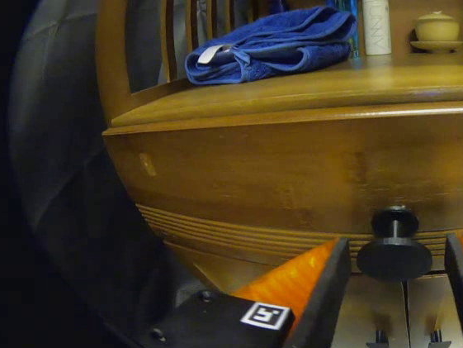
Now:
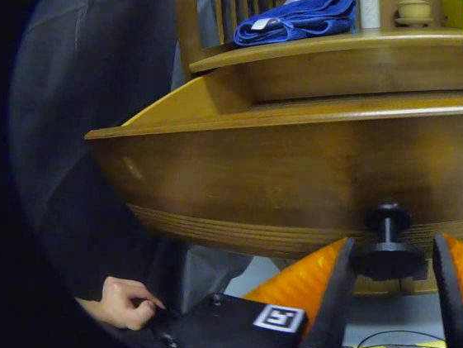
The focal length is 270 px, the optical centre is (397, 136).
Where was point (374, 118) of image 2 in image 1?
moved
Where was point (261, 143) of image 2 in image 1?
moved
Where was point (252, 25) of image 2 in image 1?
[200, 56]
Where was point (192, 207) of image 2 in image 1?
moved
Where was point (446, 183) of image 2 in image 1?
moved
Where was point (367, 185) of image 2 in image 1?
moved
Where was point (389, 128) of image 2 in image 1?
moved
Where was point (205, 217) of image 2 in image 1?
moved
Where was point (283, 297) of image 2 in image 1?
on the gripper
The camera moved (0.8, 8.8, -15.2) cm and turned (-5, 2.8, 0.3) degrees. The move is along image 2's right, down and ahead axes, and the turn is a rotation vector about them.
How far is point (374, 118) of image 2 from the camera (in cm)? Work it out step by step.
In image 1: it moved, so can't triangulate
Depth by eye ≈ 12.0 cm
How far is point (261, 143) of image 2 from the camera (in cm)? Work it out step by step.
In image 1: it moved, so can't triangulate
Depth by eye ≈ 12.4 cm
